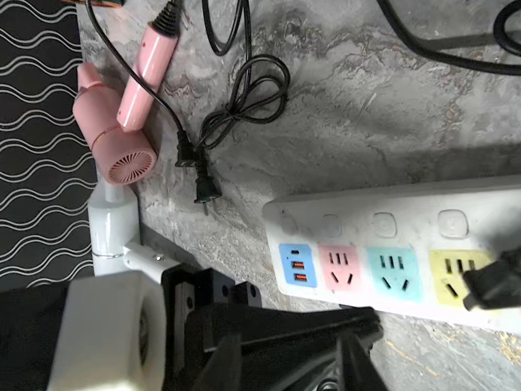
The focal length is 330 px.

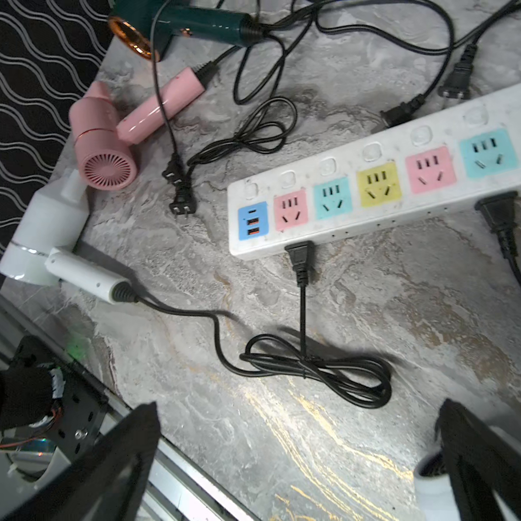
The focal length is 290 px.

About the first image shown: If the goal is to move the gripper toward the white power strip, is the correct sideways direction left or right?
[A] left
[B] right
[B]
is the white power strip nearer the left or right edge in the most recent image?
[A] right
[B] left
[A]
